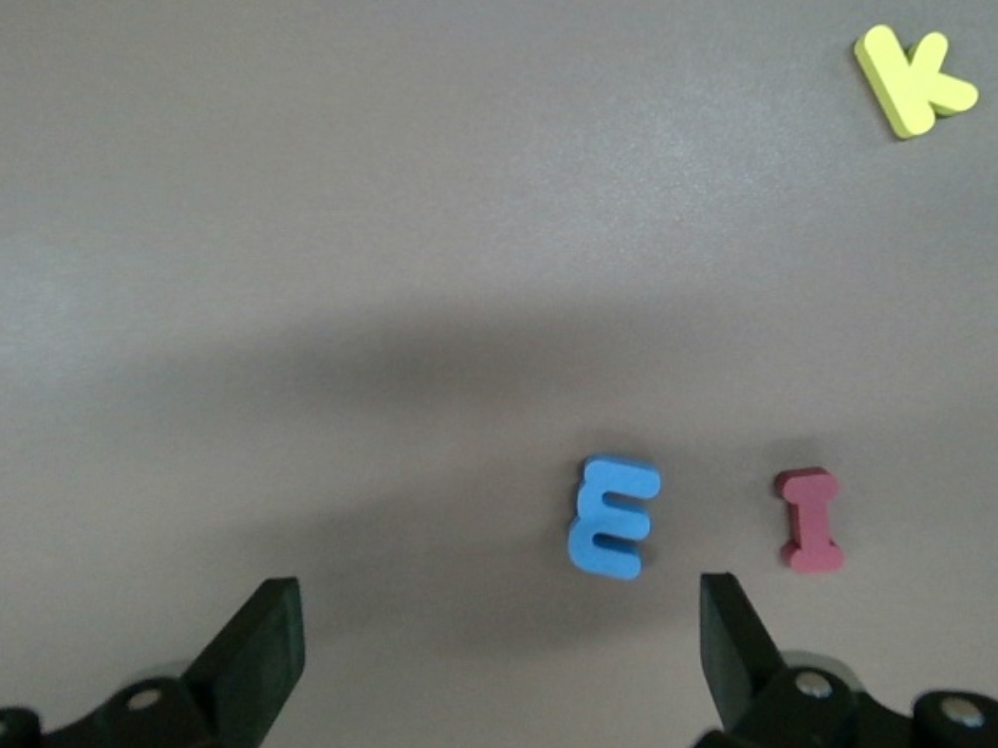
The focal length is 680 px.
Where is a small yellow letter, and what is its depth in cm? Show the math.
Position in the image: (911, 86)
Edges: (875, 93), (944, 55)
Apparent span = √((944 − 875)² + (93 − 55)²) = 79 px
Real span ≈ 2.1 cm
Depth = focal length × real span / apparent span = 680 × 2.1 / 79 = 18.1 cm
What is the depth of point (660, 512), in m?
0.22
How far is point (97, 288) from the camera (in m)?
0.21
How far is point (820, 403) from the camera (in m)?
0.21
